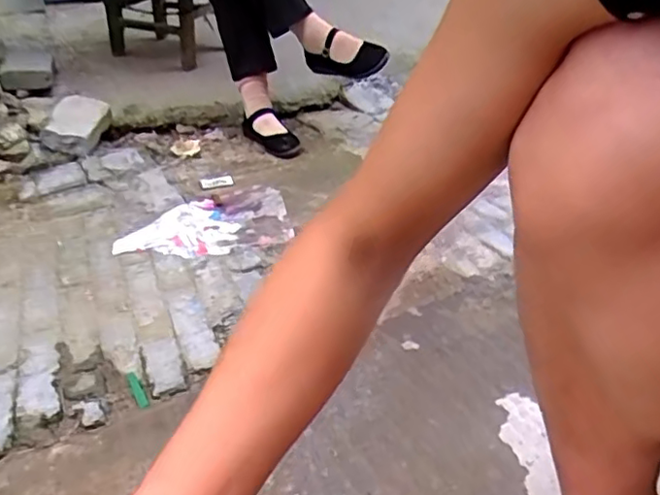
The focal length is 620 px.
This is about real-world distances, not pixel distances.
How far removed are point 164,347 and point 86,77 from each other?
147.7 centimetres

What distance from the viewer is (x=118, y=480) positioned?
665 millimetres

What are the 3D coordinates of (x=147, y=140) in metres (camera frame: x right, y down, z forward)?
(-0.496, -0.291, 1.693)

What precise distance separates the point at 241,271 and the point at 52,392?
1.182 feet

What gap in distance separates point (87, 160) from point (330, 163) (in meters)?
0.589

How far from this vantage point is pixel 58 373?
83.8 centimetres

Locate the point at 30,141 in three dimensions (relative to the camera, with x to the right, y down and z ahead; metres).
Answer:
(-0.745, -0.264, 1.552)

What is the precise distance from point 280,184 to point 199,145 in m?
0.371

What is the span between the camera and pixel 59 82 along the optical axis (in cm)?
184.1

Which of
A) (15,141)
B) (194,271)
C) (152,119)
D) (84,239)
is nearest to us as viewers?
(194,271)

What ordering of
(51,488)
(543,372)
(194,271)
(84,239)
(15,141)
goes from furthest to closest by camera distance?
(15,141), (84,239), (194,271), (51,488), (543,372)

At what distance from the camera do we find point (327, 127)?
1.783 m

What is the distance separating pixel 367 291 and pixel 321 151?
127.3 cm

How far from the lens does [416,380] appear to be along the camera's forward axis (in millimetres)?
783

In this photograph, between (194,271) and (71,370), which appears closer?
(71,370)

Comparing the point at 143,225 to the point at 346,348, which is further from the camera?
the point at 143,225

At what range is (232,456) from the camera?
0.293 meters

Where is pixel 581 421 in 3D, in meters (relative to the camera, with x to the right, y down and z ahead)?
(0.135, 0.094, 0.335)

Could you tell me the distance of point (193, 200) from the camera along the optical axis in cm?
131.5

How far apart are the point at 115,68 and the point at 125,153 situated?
0.751 meters

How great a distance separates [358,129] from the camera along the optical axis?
1.686m

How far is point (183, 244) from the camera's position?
115.4 centimetres

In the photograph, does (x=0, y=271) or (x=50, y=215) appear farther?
(x=50, y=215)
